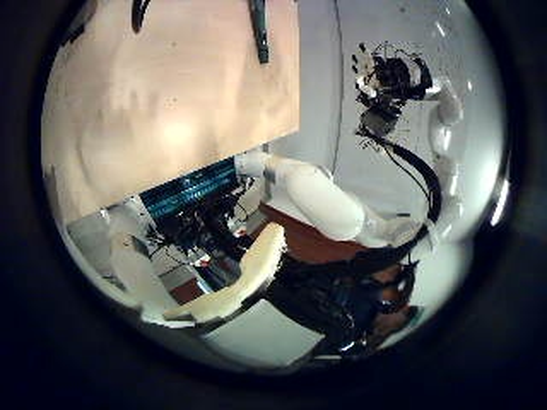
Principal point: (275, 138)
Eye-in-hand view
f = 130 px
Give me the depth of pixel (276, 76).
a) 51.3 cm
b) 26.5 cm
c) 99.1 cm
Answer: a
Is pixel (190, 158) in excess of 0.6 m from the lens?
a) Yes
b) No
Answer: b
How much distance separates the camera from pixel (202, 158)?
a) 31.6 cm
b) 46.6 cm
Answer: a
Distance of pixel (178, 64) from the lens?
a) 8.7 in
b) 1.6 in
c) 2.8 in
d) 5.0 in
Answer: a
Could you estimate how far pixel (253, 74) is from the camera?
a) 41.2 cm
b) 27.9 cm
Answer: a
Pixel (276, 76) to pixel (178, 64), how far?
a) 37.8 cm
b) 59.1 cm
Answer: a
